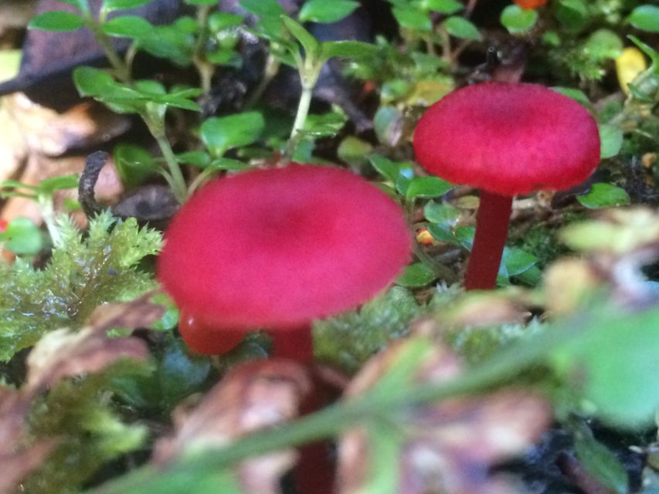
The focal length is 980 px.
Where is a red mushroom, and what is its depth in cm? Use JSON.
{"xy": [278, 254], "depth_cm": 6.9}
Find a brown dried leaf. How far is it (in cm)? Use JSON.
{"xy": [90, 344], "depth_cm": 6.8}
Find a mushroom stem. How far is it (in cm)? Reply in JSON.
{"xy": [488, 241], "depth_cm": 9.4}
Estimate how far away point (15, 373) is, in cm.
9.7
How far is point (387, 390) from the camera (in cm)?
5.7
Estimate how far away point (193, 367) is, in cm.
9.0
